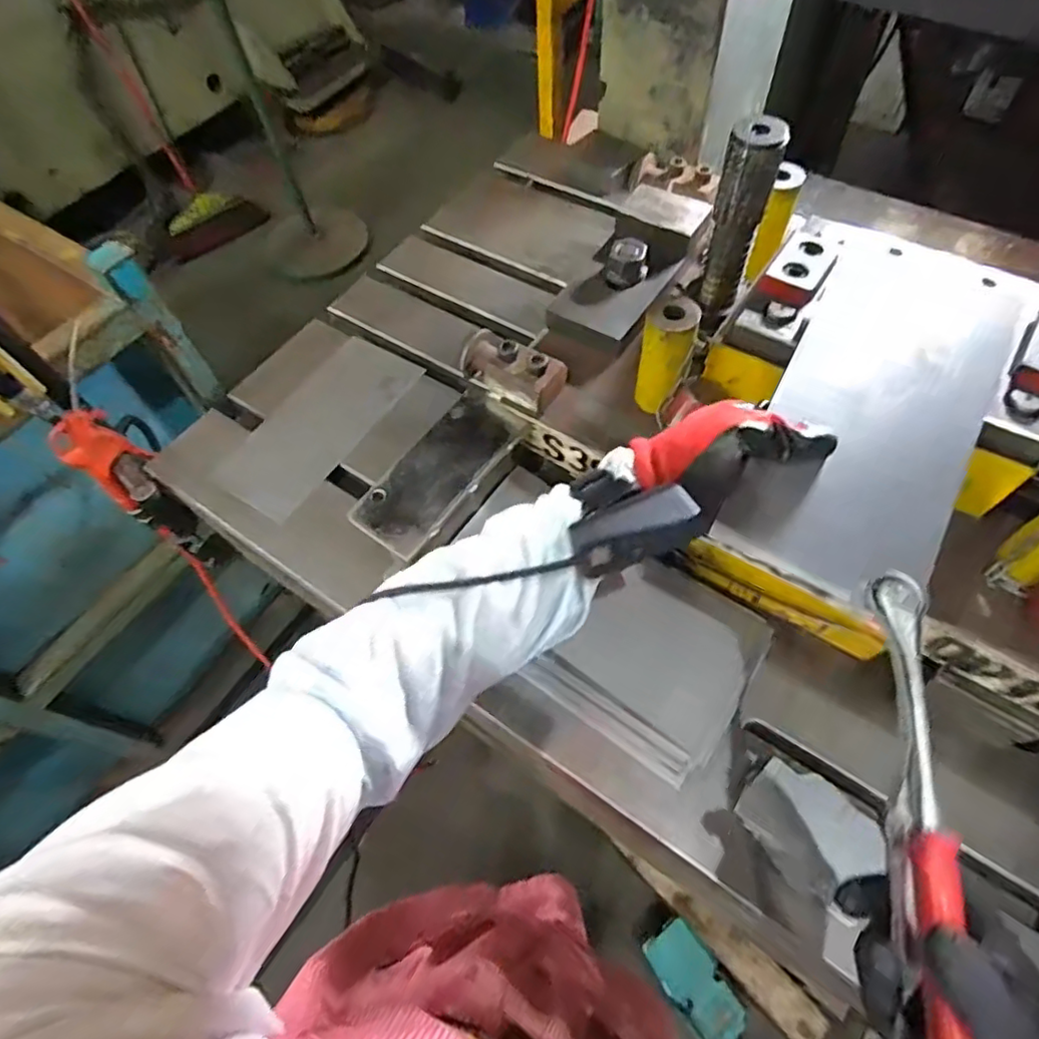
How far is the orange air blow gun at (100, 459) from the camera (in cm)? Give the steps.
Edges: (48, 436), (141, 509)
True size ≈ 13.3 cm
Size in pixels = √((141 - 48)² + (509 - 436)²) = 118 px
Focal length ≈ 610 px
Depth = focal length × true size / size in pixels = 610 × 13.3 / 118 = 68.8 cm
